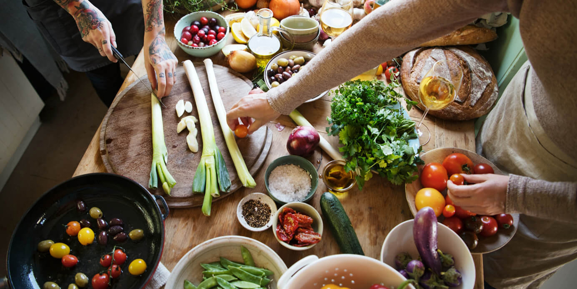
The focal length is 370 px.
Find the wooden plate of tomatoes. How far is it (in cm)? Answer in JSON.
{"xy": [443, 199], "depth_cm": 79.9}
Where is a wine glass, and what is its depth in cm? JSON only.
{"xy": [437, 92], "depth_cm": 88.3}
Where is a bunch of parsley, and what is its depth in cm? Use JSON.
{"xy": [374, 131], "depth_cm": 84.4}
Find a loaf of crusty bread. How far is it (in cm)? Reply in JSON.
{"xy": [471, 84], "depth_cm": 99.3}
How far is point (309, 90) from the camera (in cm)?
84.4
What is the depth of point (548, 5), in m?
0.63
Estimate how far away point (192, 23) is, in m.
1.17
